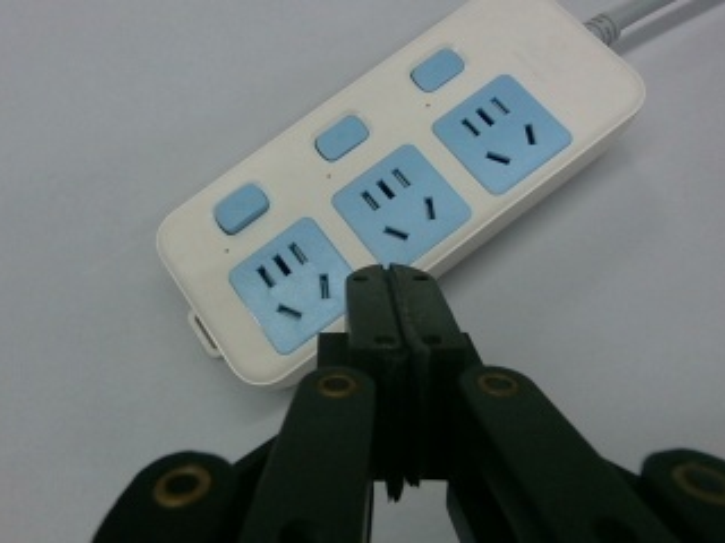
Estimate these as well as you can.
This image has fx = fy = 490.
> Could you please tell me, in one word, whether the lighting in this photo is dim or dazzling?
Dim
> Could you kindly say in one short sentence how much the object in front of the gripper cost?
I'm sorry, but I can't tell its price from the photo.
> Estimate how far from the lens the white power strip at (399, 179) is. I need it in cm.
16.3 cm or so.
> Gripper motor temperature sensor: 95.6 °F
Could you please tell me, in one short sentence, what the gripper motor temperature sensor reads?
The gripper motor temperature sensor reads 95.6 °F.
> Could you tell me how far apart the surface at (200, 102) and the white power strip at (399, 179) really are, in cm?
Around 10.7 cm, point to point.
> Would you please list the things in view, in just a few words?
Power strip, cable, black gripper, pale surface
